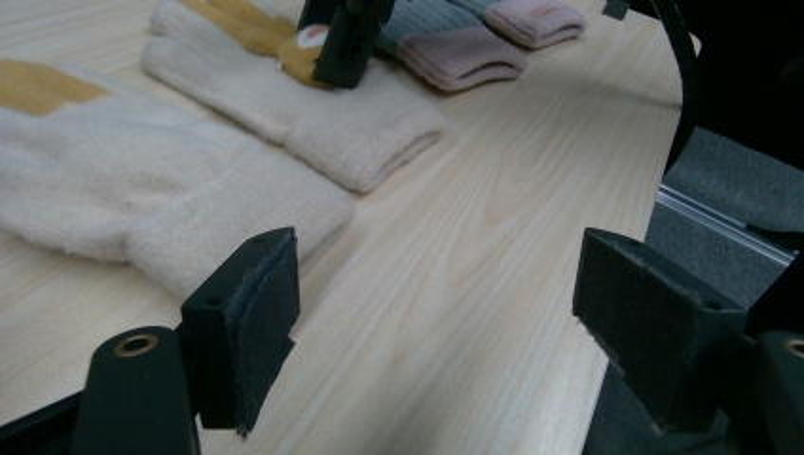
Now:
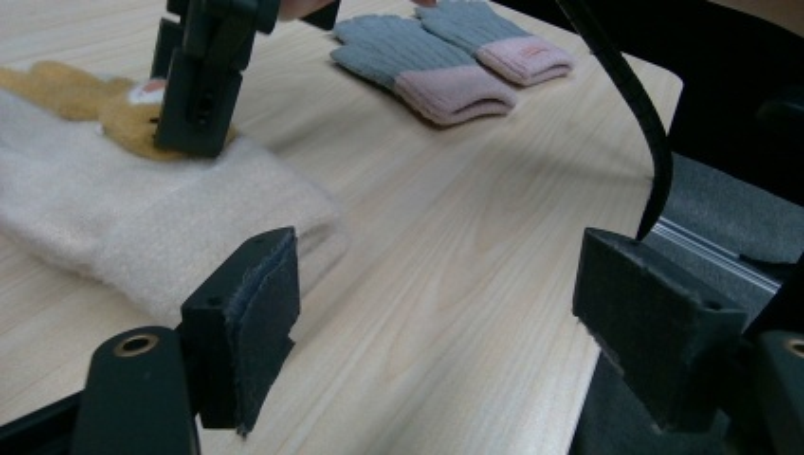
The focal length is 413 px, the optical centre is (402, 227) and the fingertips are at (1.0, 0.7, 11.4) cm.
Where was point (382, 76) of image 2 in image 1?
[383, 40]
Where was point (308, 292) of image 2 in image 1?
[310, 269]
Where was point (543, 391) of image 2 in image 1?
[560, 369]
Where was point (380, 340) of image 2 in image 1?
[388, 318]
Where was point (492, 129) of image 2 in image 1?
[500, 95]
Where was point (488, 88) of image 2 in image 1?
[496, 50]
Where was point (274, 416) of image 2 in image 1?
[278, 400]
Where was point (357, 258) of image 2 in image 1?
[362, 233]
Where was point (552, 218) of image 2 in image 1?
[566, 188]
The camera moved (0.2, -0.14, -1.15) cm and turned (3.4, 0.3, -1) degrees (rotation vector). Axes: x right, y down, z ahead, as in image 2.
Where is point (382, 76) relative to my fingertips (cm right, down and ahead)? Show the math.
Match in image 1: (383, 40)
Lens distortion: small
Without the rotation = (383, 40) rotated by (-3.4, -0.3, 1) degrees = (384, 68)
Shift in y = 68 − 76 = -8 px, too small to triangulate
Estimated depth ≈ 28.8 cm
Right of the camera = (x − centre x) × depth / focal length = (382 − 402) × 28.8 / 413 = -1.4 cm
Down from the camera = (y − centre y) × depth / focal length = (76 − 227) × 28.8 / 413 = -10.5 cm
From the fingertips = (right, down, depth) − fingertips = (-1.4, -10.5, 28.8) − (1.0, 0.7, 11.4) = (-2.4, -11.2, 17.4) cm
Between the fingers? no
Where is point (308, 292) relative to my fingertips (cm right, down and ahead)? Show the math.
Match in image 1: (310, 269)
Lens distortion: small
Without the rotation = (310, 269) rotated by (-3.4, -0.3, 1) degrees = (306, 292)
Shift in x = 306 − 308 = -2 px, too small to triangulate
Estimated depth ≈ 17.7 cm
Right of the camera = (x − centre x) × depth / focal length = (308 − 402) × 17.7 / 413 = -4.0 cm
Down from the camera = (y − centre y) × depth / focal length = (292 − 227) × 17.7 / 413 = 2.8 cm
From the fingertips = (right, down, depth) − fingertips = (-4.0, 2.8, 17.7) − (1.0, 0.7, 11.4) = (-5.0, 2.1, 6.3) cm
Between the fingers? no
